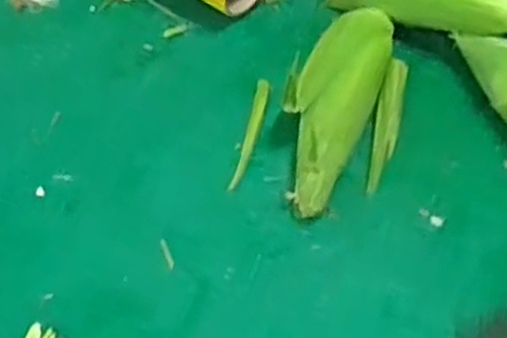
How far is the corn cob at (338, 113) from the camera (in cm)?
74.8
